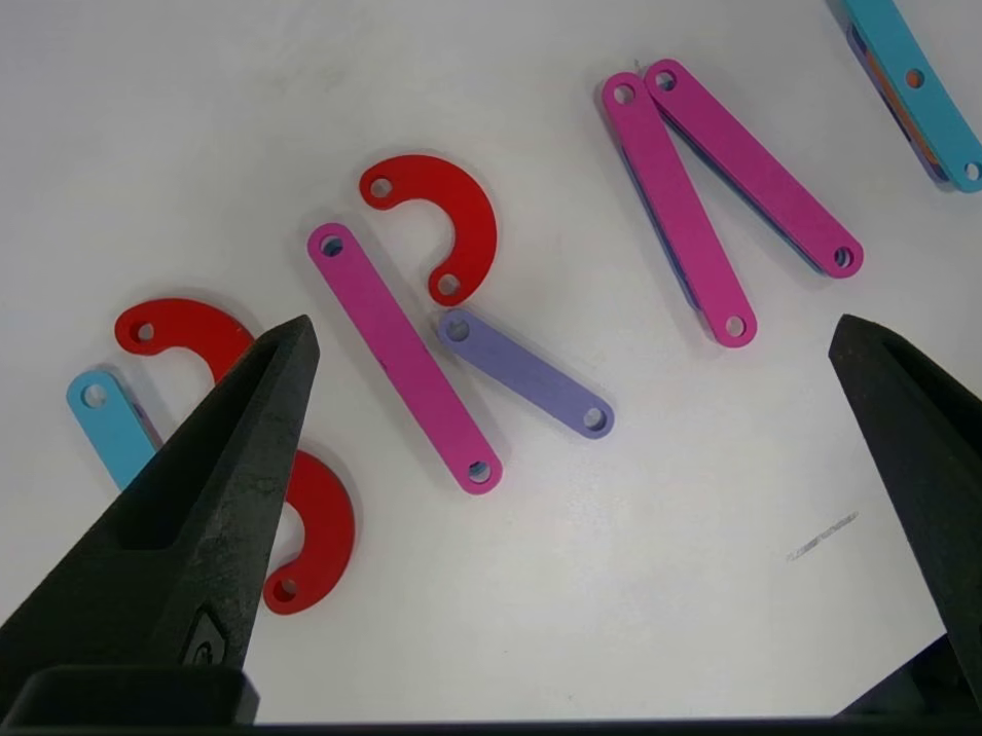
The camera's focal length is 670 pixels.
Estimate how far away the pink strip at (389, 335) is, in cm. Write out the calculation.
Real size ≈ 13.1 cm
Edge pixels: (319, 227), (490, 490)
Size in the image = √((490 − 319)² + (490 − 227)²) = 314 px
Depth = focal length × real size / size in the image = 670 × 13.1 / 314 = 28.0 cm
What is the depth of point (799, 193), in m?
0.294
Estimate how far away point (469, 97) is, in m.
0.292
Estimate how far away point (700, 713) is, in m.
0.298
